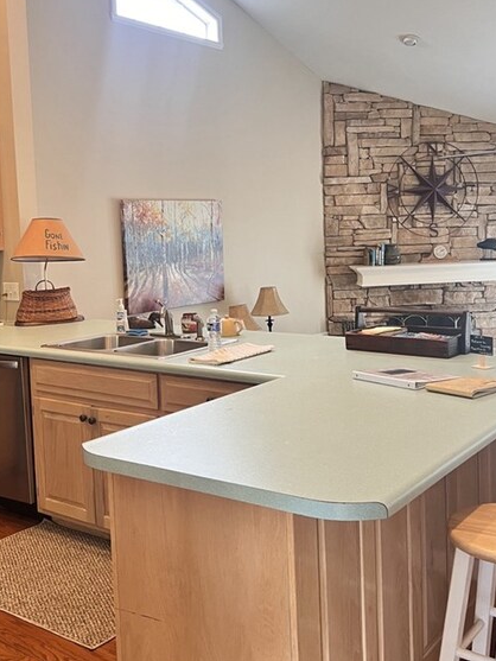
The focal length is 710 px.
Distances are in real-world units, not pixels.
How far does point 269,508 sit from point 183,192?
4.30 metres

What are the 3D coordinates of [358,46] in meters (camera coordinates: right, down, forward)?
(0.95, -2.44, 5.98)

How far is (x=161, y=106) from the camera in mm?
5321

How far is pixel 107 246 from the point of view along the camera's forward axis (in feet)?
16.3

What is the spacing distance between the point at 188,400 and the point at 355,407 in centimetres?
96

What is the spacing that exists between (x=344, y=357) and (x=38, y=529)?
69.1 inches

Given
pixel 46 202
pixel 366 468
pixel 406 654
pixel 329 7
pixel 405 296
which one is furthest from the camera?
pixel 405 296

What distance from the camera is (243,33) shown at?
19.8 feet

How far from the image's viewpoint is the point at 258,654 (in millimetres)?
1592

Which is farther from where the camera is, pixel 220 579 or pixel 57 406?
pixel 57 406

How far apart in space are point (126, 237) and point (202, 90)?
4.87ft

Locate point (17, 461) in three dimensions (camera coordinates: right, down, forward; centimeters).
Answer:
(-111, 62, 351)

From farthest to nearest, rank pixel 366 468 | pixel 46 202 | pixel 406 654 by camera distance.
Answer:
pixel 46 202 > pixel 406 654 > pixel 366 468

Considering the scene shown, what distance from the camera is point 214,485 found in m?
1.51

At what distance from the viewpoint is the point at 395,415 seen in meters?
1.95

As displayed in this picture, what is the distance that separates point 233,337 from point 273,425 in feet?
5.29

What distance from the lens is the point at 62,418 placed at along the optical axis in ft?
10.8

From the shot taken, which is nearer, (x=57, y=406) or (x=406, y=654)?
(x=406, y=654)

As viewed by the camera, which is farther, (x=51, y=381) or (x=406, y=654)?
(x=51, y=381)

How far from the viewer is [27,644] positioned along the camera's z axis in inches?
98.8

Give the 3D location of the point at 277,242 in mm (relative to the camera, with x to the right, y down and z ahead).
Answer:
(268, -809, 6509)

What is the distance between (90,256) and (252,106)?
224 cm

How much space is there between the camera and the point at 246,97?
20.0 ft
